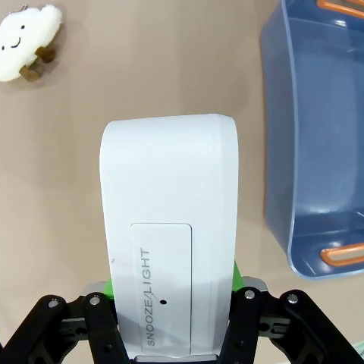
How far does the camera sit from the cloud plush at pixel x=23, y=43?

It's roughly 9.1 inches from the lens.

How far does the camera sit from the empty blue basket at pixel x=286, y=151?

It's roughly 8.9 inches from the lens.

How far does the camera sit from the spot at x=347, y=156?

It's roughly 11.8 inches from the lens.

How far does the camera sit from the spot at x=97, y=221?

It's roughly 12.2 inches from the lens.

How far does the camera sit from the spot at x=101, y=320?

It's roughly 3.4 inches from the lens.

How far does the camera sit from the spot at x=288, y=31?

It's roughly 7.4 inches from the lens.

